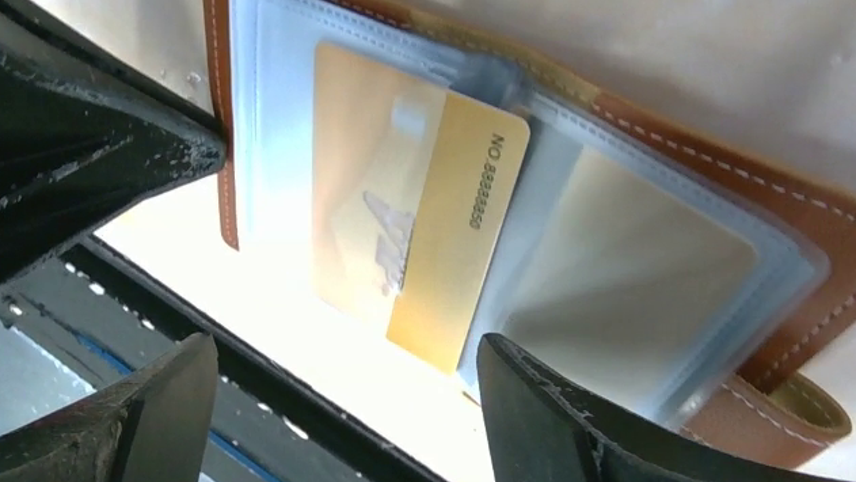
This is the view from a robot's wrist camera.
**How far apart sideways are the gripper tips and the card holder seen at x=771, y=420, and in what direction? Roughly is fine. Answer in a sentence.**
Seen from the wrist camera, the card holder seen at x=771, y=420 is offset from the fingertips by 0.09 m to the right.

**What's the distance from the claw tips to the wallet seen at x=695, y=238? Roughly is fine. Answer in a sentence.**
Measured from the fingertips, the wallet is 0.08 m away.

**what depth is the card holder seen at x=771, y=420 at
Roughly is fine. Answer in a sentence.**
The depth of the card holder seen at x=771, y=420 is 0.12 m.

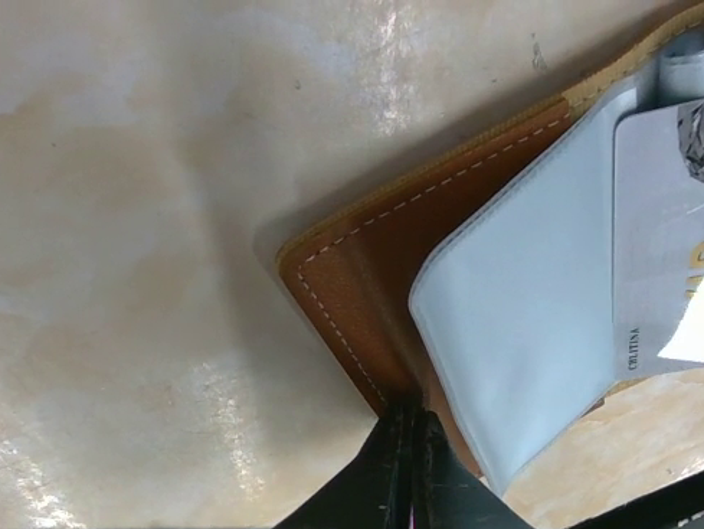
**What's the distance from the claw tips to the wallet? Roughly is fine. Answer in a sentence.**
Measured from the fingertips, the wallet is 0.03 m away.

